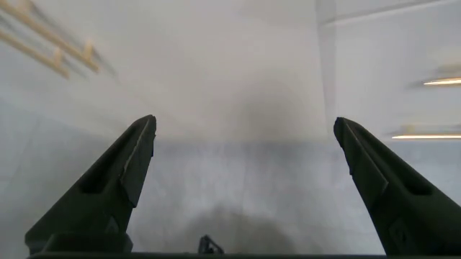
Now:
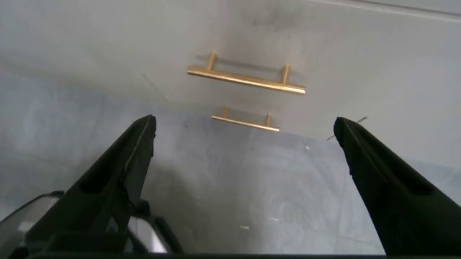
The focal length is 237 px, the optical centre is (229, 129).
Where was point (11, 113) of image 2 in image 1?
[175, 175]
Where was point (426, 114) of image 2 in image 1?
out of view
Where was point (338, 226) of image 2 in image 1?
out of view
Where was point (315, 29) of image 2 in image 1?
out of view
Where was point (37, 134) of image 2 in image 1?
[198, 189]
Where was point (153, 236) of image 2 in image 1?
out of view
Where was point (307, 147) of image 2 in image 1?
out of view
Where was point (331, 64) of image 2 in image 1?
out of view
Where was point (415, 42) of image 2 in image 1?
out of view
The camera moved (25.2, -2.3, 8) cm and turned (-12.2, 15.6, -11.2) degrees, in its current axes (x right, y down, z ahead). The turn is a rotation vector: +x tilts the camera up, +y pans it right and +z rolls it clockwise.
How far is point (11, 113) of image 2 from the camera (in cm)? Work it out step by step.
Same point in image 1: (175, 175)
Lens distortion: small
Corrected for the turn = (175, 175) rotated by (12.2, -15.6, 11.2) degrees = (98, 107)
Shift in x = 98 - 11 = 87 px
Pixels from centre = 98 - 229 = -131 px
Depth = (focal length * move right - pixels from centre * move ahead) / shift = (237 * 25.2 - (-131) * 8) / 87 = (5972.4 - (-1048)) / 87 = 7020.4 / 87 = 80.7 cm
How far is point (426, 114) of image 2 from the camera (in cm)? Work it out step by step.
Same point in image 1: out of view, so can't triangulate
Depth: about 35.3 cm
